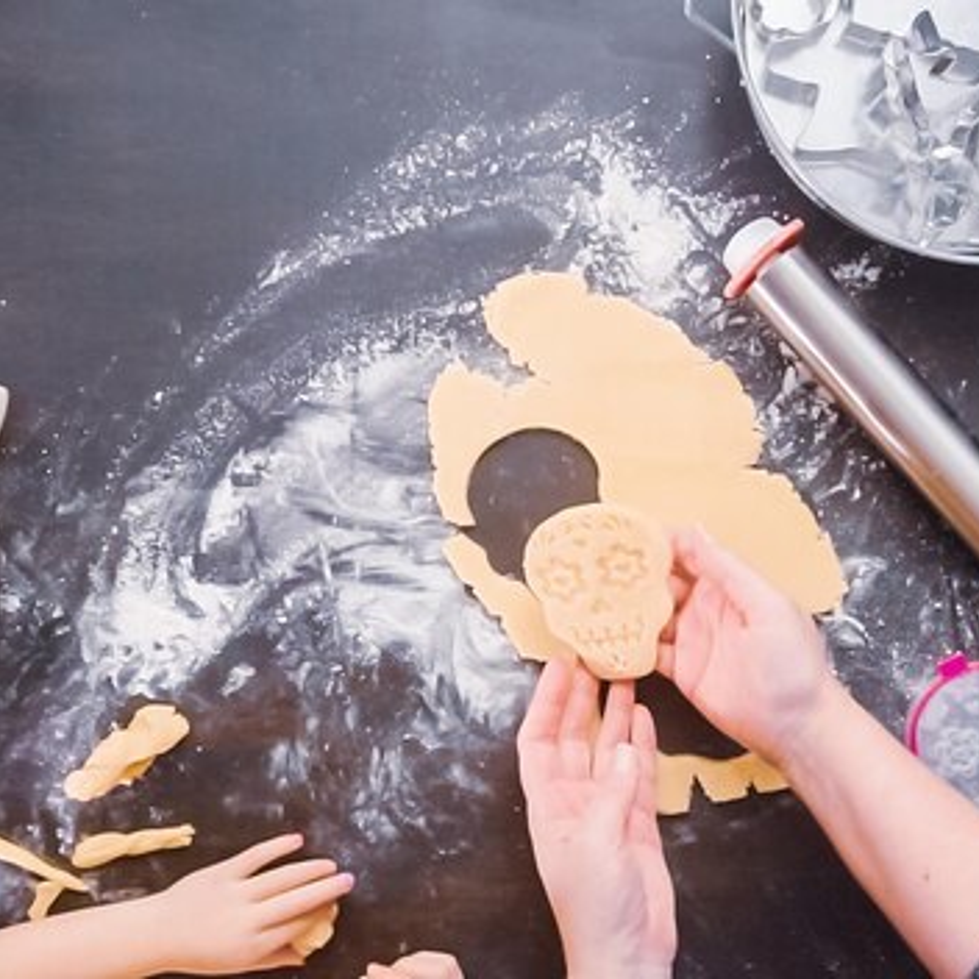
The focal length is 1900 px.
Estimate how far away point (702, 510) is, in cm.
108.5
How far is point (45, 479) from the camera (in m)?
1.088
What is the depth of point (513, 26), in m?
1.090
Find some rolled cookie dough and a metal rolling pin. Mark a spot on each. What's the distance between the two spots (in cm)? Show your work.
Rolled cookie dough: pixel (641, 460), depth ≈ 108.8 cm
Metal rolling pin: pixel (969, 490), depth ≈ 104.3 cm
Gap across the image ≈ 17.9 cm
Depth gap = 108.8 - 104.3 = 4.5 cm
Distance = sqrt(gap across the image^2 + depth gap^2) = sqrt(17.9^2 + 4.5^2) = 18.5 cm
